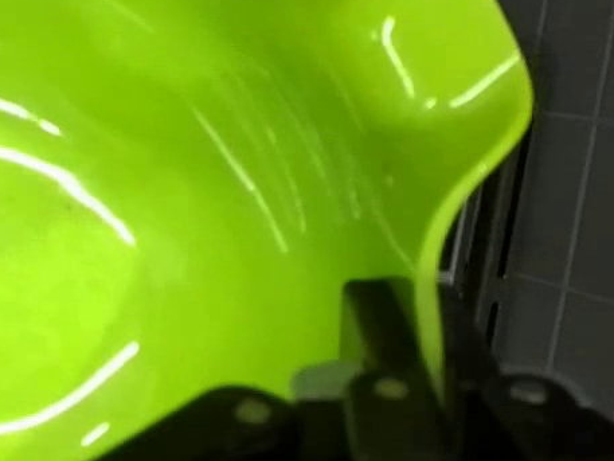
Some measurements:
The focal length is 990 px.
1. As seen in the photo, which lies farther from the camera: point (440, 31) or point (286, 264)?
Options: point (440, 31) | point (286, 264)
point (286, 264)
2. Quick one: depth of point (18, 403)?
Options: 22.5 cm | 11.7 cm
22.5 cm
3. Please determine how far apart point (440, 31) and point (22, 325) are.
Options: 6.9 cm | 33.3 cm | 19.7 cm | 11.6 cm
11.6 cm
